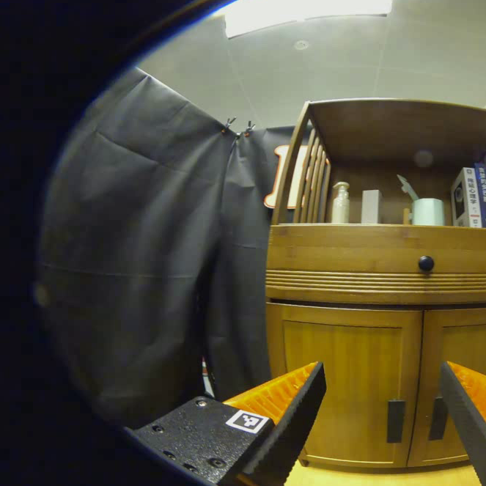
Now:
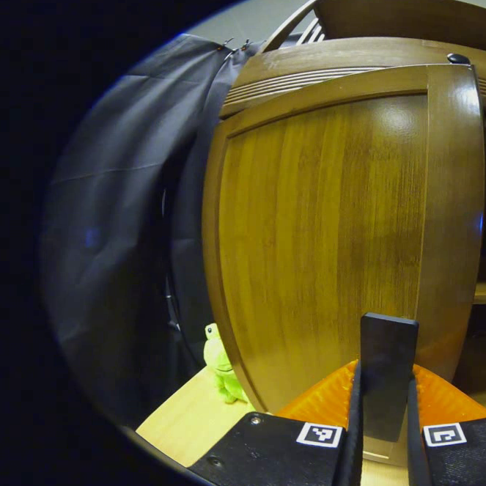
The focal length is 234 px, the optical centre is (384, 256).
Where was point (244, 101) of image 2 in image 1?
[283, 289]
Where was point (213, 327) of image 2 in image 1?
hidden
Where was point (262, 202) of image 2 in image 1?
hidden
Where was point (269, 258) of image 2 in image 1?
hidden
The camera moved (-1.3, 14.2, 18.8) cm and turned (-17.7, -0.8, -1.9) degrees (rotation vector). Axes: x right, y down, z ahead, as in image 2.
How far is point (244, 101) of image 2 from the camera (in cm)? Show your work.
Same point in image 1: (283, 289)
Lens distortion: too large to triangulate
Depth by eye ~ 17.3 cm
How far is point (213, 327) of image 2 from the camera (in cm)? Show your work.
Same point in image 1: hidden, so can't triangulate
Depth by eye ~ 38.5 cm
